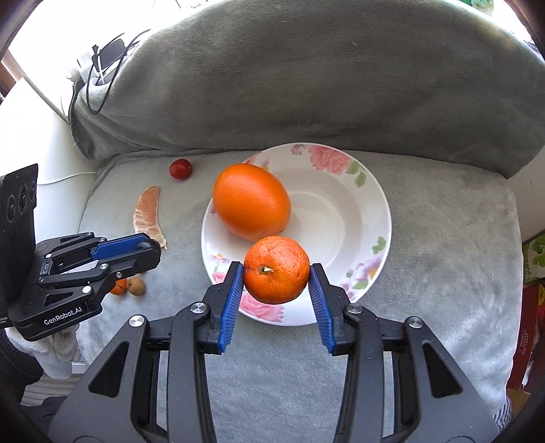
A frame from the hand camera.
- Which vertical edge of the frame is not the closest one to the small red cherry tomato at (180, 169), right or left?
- right
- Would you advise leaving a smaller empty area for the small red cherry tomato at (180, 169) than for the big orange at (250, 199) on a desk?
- yes
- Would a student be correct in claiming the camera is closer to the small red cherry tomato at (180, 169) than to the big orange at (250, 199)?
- no
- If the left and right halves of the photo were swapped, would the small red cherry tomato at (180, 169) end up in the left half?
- no
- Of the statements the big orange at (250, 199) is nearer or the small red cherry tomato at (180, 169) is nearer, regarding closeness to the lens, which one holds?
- the big orange is nearer
